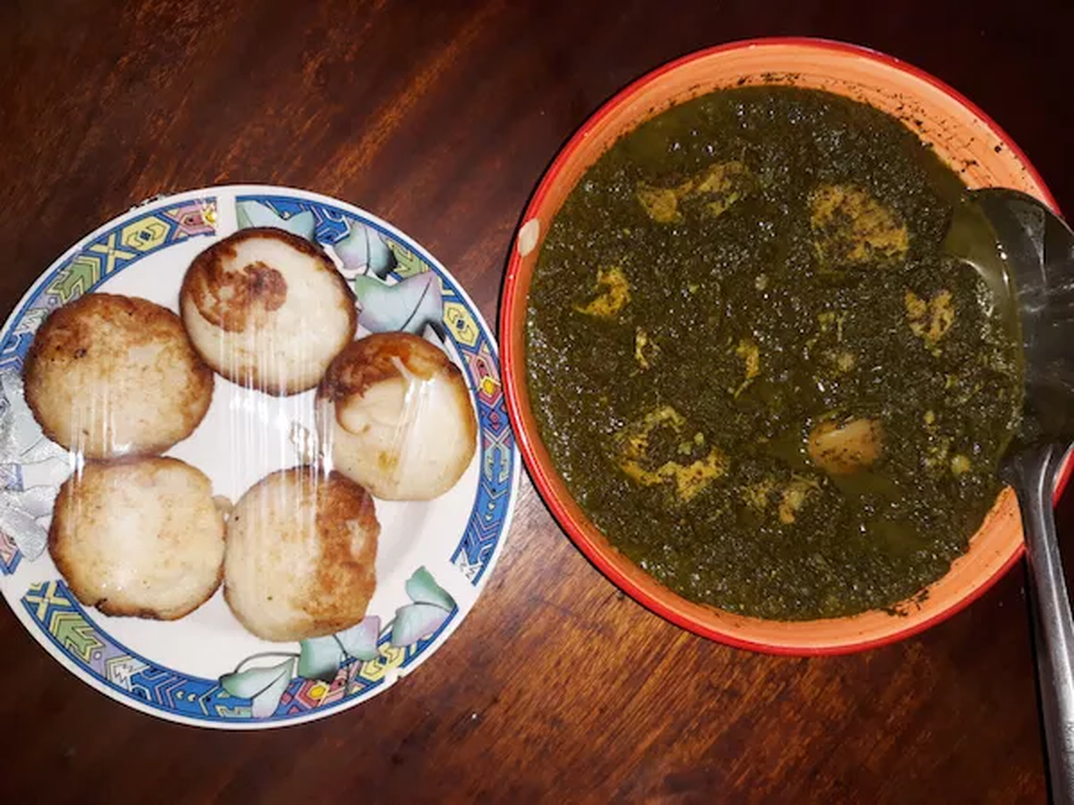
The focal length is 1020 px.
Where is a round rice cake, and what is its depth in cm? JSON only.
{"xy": [115, 378], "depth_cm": 39.5}
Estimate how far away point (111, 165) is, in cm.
42.0
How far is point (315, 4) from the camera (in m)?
0.426
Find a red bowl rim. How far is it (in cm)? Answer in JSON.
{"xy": [516, 358], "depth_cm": 37.8}
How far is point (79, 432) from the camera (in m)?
0.396
